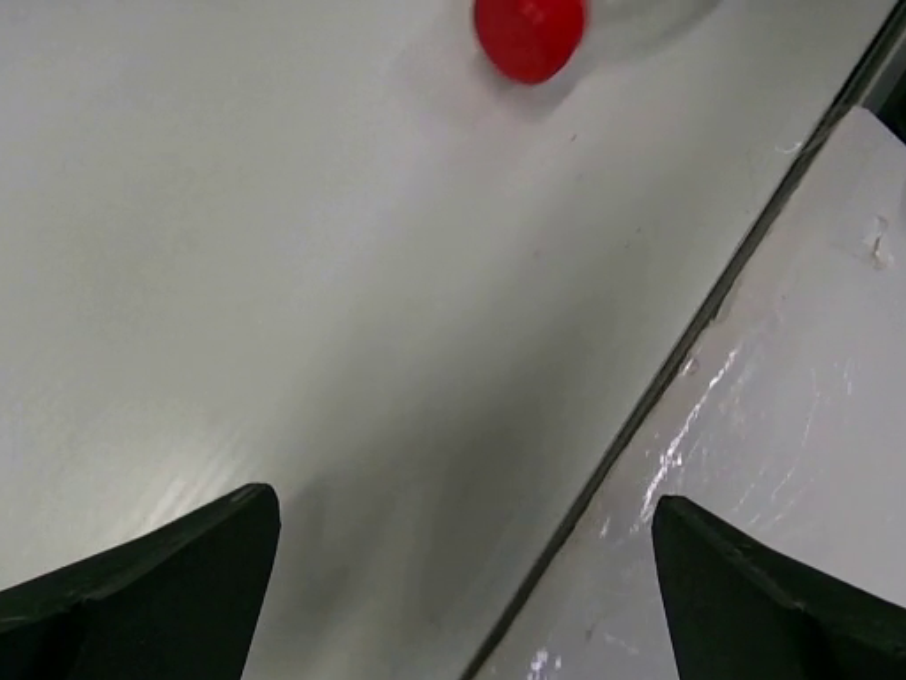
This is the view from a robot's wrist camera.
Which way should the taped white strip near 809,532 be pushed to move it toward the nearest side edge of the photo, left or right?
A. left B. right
B. right
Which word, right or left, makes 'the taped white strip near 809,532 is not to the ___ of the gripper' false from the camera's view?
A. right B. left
A. right
